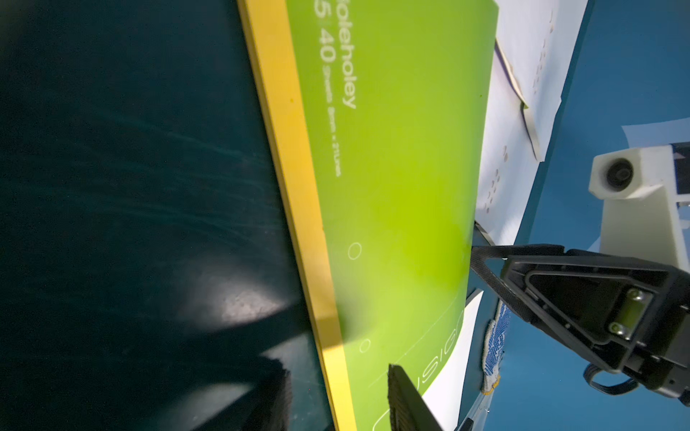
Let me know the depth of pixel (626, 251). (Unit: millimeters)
170mm

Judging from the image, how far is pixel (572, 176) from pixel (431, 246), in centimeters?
46.0cm

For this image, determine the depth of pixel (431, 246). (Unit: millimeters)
137mm

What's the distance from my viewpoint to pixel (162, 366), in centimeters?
6.0cm

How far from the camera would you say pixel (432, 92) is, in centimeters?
10.0cm

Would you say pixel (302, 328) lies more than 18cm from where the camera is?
no

